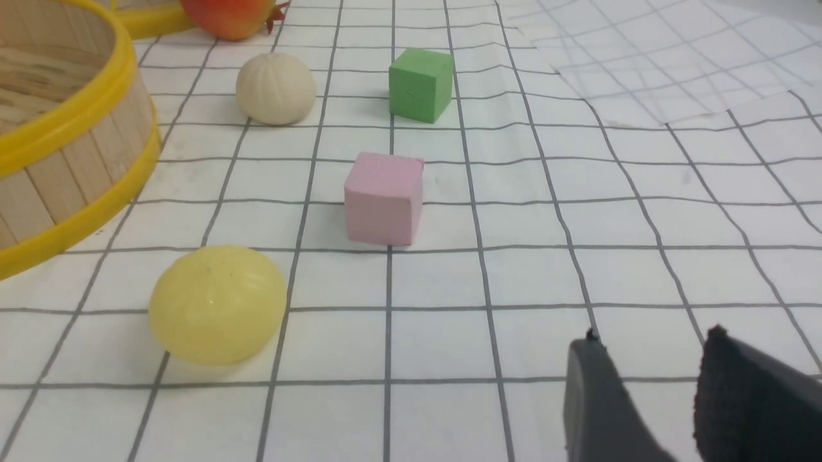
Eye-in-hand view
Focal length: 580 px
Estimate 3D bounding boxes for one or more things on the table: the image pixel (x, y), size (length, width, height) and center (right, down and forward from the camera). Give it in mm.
- yellow round object: [222, 305]; [53, 41, 39]; [-80, 35, 250] mm

